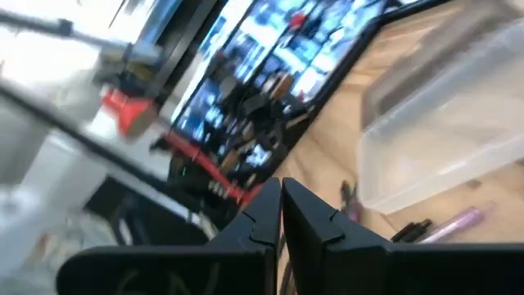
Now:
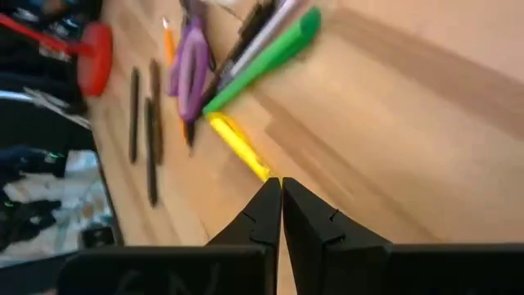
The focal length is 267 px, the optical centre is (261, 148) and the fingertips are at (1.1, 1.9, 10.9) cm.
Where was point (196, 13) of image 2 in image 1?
[354, 209]
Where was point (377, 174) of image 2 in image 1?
out of view
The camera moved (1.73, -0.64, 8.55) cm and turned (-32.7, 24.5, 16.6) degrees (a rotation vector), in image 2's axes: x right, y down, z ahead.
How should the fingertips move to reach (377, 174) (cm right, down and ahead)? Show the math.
In image 1: out of view, so can't triangulate
Depth by eye ≈ 15.5 cm
Right of the camera = (x − centre x) × depth / focal length = (377 − 261) × 15.5 / 267 = 6.7 cm
Down from the camera = (y − centre y) × depth / focal length = (174 − 148) × 15.5 / 267 = 1.5 cm
From the fingertips = (right, down, depth) − fingertips = (6.7, 1.5, 15.5) − (1.1, 1.9, 10.9) = (5.6, -0.4, 4.6) cm
Between the fingers? no
